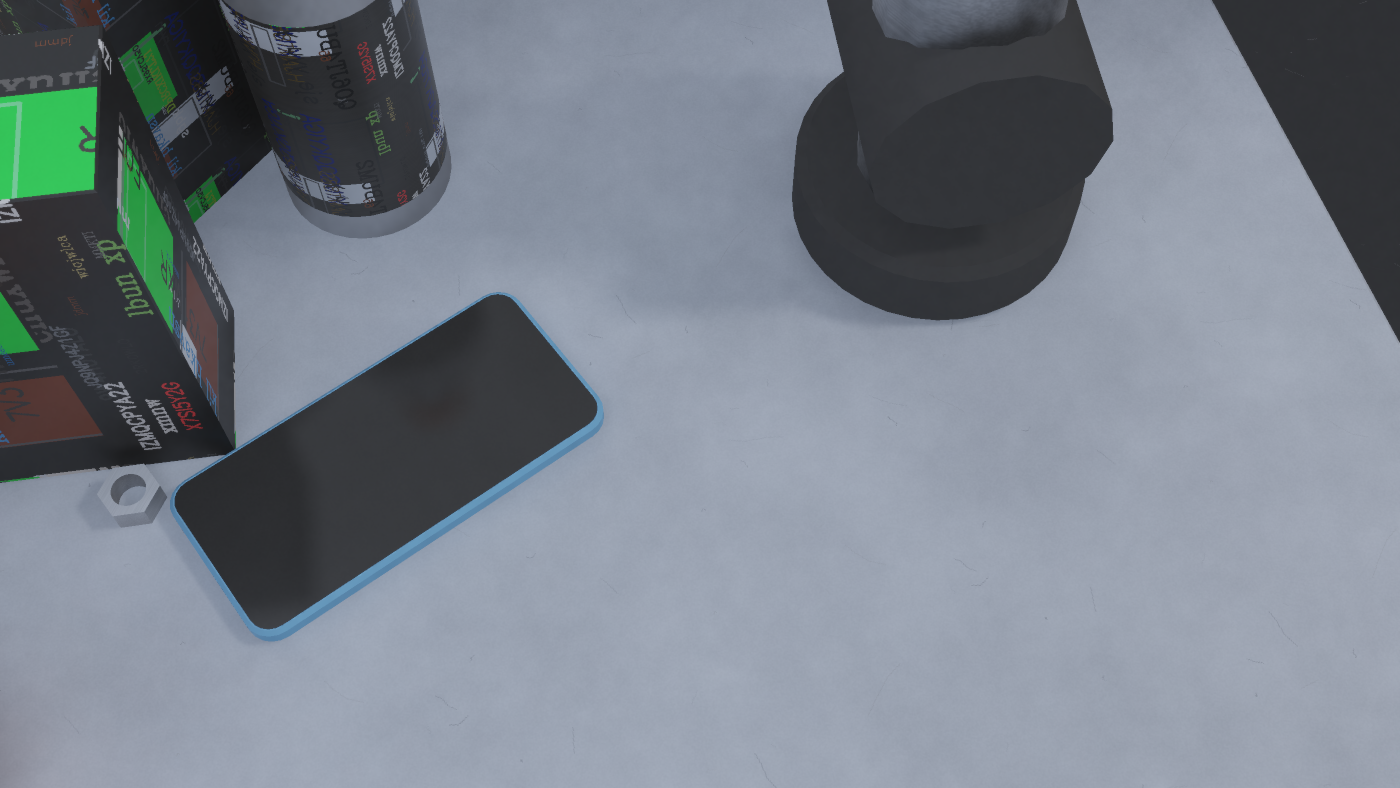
Between the spot at (x=351, y=532) and the phone at (x=384, y=464), the distance is 3 centimeters.
The phone at (x=384, y=464) appears at a camera distance of 62 centimeters.
The picture puts the spot at (x=797, y=161) at a depth of 66 centimeters.
The camera is separated from the nut at (x=125, y=482) by 62 centimeters.
From the viewpoint of this photo, the spot at (x=647, y=588) is 61 centimeters away.
